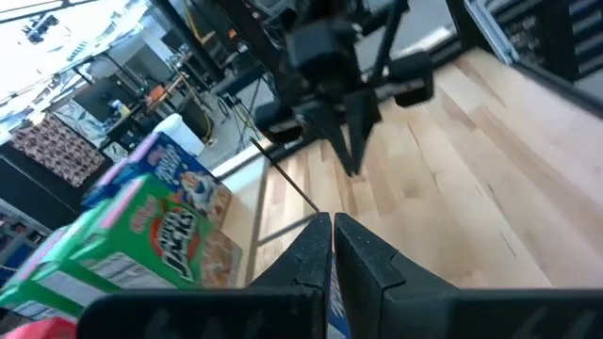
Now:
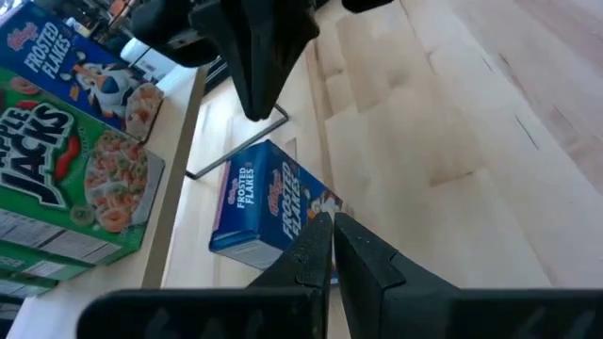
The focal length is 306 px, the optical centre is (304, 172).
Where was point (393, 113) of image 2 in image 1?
[407, 220]
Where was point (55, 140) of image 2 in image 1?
[187, 233]
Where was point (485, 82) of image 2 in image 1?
[477, 203]
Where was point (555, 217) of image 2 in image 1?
hidden
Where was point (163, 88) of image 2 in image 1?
[231, 187]
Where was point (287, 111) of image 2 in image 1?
[318, 207]
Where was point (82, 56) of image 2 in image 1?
[185, 167]
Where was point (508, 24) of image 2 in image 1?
[491, 162]
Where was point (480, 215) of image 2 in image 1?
hidden
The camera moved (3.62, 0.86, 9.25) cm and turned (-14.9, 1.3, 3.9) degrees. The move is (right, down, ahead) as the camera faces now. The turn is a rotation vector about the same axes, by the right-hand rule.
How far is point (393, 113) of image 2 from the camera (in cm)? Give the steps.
Same point in image 1: (407, 220)
Lens distortion: small
Without the rotation = (407, 220) rotated by (14.9, -1.3, -3.9) degrees = (399, 133)
Disparity in y = 133 - 113 = 20 px
Pixels from centre = 133 - 172 = -39 px
Depth = (focal length × move down - pixels from centre × move ahead) / disparity = (306 × 0.86 - (-39) × 9.25) / 20 = (263.16 - (-360.75)) / 20 = 623.91 / 20 = 31.2 cm
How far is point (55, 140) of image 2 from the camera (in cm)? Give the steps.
Same point in image 1: (187, 233)
Lens distortion: small
Without the rotation = (187, 233) rotated by (14.9, -1.3, -3.9) degrees = (183, 161)
Disparity in x = 183 - 55 = 128 px
Pixels from centre = 183 - 304 = -121 px
Depth = (focal length × move right - pixels from centre × move ahead) / disparity = (306 × 3.62 - (-121) × 9.25) / 128 = (1107.72 - (-1119.25)) / 128 = 2226.97 / 128 = 17.4 cm
